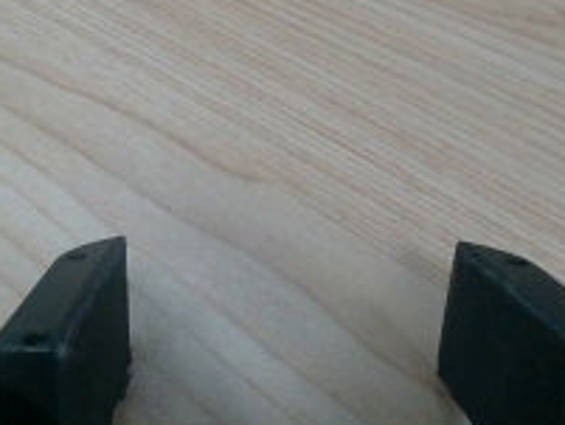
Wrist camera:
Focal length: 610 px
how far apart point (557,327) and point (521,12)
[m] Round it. 0.13
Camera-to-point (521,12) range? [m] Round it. 0.17
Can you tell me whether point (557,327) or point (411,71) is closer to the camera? point (557,327)
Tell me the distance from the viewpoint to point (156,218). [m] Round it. 0.12
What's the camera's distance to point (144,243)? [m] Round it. 0.12
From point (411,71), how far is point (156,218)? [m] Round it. 0.07
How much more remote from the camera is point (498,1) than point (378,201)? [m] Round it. 0.04
